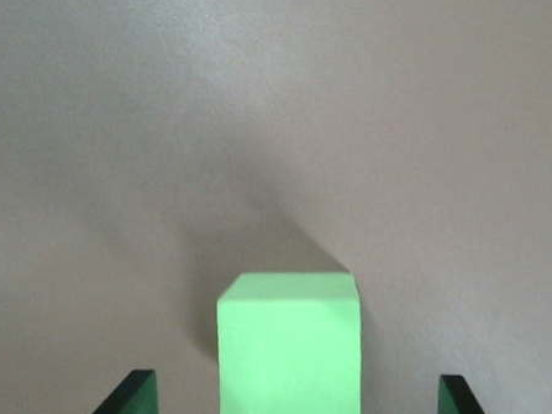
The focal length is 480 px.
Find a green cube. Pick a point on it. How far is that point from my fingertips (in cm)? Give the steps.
Where the fingertips would meet: at (298, 399), depth ≈ 16.4 cm
Green cube: at (290, 355), depth ≈ 20.0 cm
Forward = object depth − fingertip depth = 20.0 − 16.4 = 3.6 cm
Right of the fingertips ≈ -0.5 cm
Down from the fingertips ≈ -0.5 cm
Total distance = √(forward² + right² + down²) = √(3.6² + (-0.5)² + (-0.5)²) = 3.7 cm
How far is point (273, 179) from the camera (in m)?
0.255
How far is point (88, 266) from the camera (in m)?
0.252
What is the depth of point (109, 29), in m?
0.246
